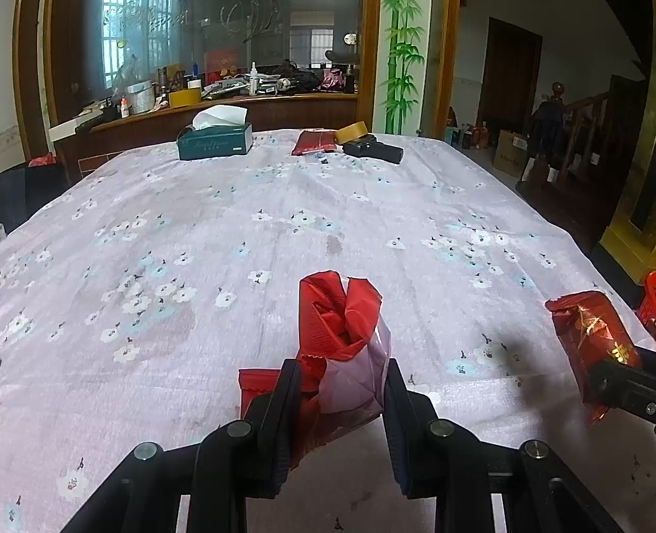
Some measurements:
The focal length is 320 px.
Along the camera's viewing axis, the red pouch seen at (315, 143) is 60.1 centimetres out.
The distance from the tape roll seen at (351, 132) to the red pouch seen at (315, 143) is 8.2 centimetres.
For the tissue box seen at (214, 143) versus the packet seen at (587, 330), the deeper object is the tissue box.
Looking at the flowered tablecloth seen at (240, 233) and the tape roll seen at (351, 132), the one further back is the tape roll.
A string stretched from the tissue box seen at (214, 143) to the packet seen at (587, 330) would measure 63.3 centimetres.
